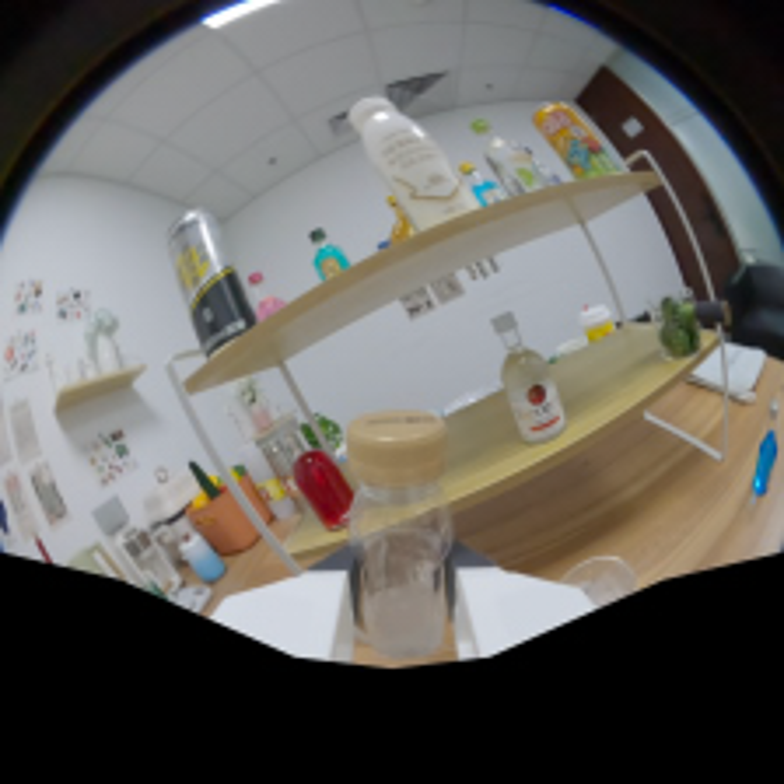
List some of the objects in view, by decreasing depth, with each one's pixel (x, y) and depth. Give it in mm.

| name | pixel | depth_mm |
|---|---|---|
| white bottle | [253, 460] | 703 |
| terracotta pot | [222, 523] | 594 |
| small blue bottle | [197, 551] | 506 |
| pink bottle | [264, 306] | 318 |
| small blue bottle | [330, 260] | 296 |
| red bottle | [323, 484] | 232 |
| black and silver can | [222, 309] | 204 |
| clear glass liquor bottle | [533, 400] | 200 |
| clear glass liquor bottle | [509, 162] | 173 |
| white bottle | [418, 173] | 166 |

